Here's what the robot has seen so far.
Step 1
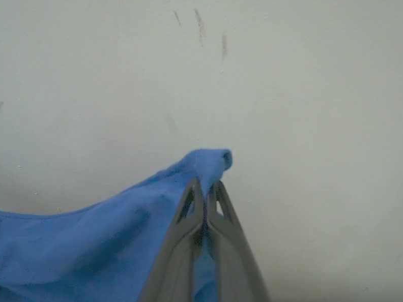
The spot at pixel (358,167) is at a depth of two hundred nineteen millimetres.
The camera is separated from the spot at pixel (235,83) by one hundred eighty-seven millimetres.
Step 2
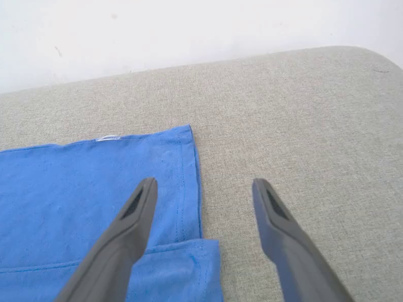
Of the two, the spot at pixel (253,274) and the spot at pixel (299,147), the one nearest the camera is the spot at pixel (253,274).
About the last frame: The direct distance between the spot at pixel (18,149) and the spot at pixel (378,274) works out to three hundred fifty-two millimetres.
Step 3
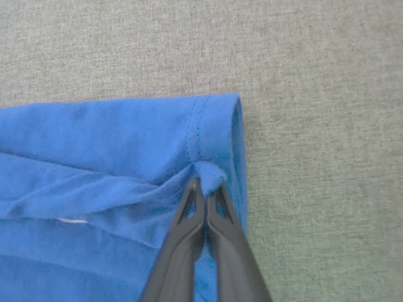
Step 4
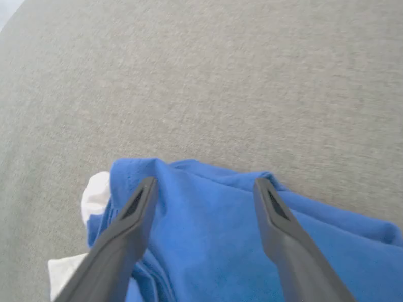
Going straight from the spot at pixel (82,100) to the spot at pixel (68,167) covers seventy-two millimetres.
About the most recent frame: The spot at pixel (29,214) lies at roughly two hundred forty-two millimetres from the camera.
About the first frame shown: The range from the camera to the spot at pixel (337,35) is one hundred sixty-four millimetres.
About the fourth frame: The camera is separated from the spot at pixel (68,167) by two hundred thirty-six millimetres.
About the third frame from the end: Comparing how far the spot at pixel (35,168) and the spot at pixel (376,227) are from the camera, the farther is the spot at pixel (35,168).
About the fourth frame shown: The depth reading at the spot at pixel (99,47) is two hundred ninety-one millimetres.
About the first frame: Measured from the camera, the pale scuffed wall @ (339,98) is one hundred eighty-seven millimetres away.
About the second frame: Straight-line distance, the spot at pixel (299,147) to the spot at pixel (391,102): one hundred fifty-two millimetres.
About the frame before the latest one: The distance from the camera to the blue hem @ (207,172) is ninety-four millimetres.
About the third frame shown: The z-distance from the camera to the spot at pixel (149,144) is one hundred nine millimetres.
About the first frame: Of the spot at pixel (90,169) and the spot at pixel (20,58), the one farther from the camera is the spot at pixel (90,169).
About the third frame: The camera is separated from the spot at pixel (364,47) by one hundred twenty millimetres.
